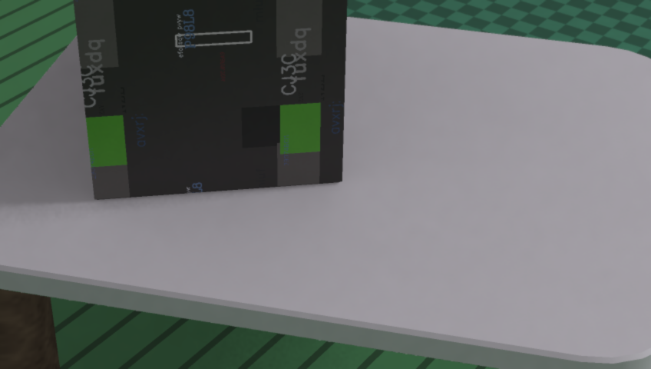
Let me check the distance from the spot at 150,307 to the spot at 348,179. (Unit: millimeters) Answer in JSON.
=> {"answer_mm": 71}
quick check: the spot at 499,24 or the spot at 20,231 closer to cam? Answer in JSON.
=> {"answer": "spot at 20,231"}
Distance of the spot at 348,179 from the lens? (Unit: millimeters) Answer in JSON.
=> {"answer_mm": 353}
